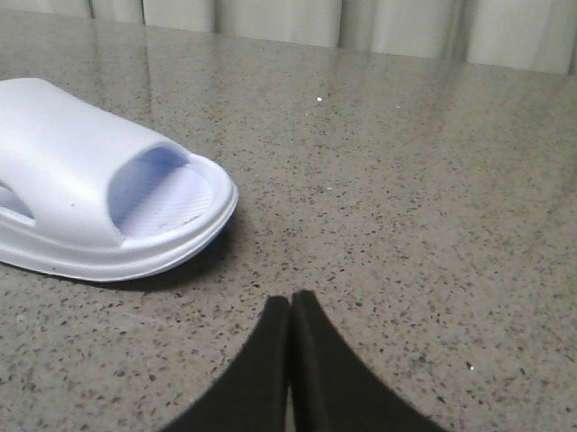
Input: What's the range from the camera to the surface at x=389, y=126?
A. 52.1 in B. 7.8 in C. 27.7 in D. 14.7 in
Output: D.
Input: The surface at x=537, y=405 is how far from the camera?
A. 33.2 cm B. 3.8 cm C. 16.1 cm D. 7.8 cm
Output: C.
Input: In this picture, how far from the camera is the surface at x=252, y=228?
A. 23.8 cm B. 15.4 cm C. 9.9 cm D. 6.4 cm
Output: A.
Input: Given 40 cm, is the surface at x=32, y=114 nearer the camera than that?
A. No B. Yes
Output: B.
